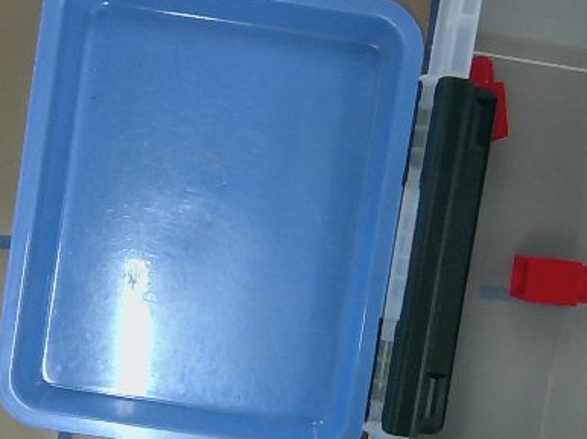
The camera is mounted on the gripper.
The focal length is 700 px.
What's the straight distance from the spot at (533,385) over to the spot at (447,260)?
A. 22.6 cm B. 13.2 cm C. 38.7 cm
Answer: A.
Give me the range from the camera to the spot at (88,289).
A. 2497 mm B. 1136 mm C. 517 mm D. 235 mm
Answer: C.
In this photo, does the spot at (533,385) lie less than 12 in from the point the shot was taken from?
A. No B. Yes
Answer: A.
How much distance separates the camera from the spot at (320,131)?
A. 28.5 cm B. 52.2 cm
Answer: B.
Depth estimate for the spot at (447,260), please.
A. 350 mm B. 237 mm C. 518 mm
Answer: A.
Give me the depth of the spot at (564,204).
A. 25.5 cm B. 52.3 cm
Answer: B.
